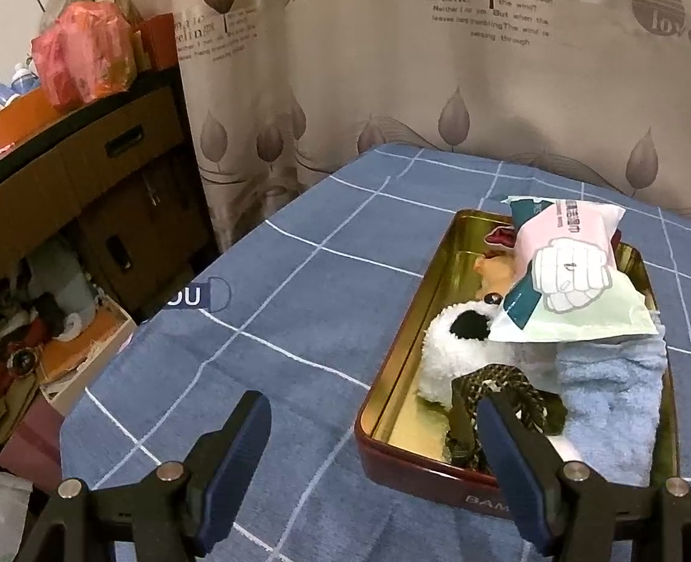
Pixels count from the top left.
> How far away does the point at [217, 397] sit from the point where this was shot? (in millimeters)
~245 mm
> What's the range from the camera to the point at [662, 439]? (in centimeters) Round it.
~13 cm
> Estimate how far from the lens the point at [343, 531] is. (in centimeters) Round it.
~16 cm
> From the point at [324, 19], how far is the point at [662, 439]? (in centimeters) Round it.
~61 cm
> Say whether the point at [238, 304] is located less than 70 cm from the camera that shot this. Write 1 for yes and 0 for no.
1
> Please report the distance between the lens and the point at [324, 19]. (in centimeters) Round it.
~45 cm
